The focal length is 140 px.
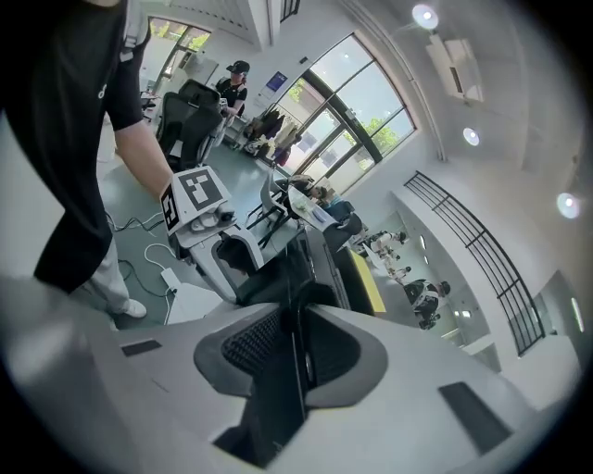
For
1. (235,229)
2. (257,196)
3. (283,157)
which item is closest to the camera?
(235,229)

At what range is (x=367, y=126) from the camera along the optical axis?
3251 millimetres

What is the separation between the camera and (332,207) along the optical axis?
10.975ft

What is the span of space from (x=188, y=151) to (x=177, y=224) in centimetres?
137.4

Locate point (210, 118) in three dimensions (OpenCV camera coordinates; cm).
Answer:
(-69.3, -96.5, 83.8)

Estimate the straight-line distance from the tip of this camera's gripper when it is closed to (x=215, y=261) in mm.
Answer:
143

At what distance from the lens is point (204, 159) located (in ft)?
4.336

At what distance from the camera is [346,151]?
151.03 inches

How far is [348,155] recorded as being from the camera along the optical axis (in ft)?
12.786

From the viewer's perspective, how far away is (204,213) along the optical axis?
0.199 metres

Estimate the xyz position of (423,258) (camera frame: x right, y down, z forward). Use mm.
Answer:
(5130, 925, 4400)

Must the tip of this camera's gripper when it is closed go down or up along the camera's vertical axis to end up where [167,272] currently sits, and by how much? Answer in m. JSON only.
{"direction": "down", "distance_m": 0.243}

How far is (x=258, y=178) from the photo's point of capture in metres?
2.987

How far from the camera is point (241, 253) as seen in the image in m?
0.258

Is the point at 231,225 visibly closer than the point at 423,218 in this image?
Yes

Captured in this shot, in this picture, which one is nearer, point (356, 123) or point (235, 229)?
point (235, 229)

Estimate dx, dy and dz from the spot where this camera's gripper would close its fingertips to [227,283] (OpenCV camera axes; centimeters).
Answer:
(-9.4, 1.9, 8.4)

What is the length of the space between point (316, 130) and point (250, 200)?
9.445ft

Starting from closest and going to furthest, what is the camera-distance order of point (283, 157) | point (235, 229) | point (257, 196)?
point (235, 229)
point (257, 196)
point (283, 157)

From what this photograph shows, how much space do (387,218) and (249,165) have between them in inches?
222.41

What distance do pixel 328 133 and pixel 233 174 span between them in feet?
9.621

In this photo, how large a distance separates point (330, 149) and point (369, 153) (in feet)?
4.477

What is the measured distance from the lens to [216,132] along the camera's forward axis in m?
1.113

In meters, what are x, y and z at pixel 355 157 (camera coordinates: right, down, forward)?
(1.936, -2.523, 3.990)

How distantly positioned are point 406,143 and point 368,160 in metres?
1.380

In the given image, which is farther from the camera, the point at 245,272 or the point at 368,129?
the point at 368,129

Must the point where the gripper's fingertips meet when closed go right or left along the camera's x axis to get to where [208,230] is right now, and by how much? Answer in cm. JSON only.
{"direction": "left", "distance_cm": 13.2}
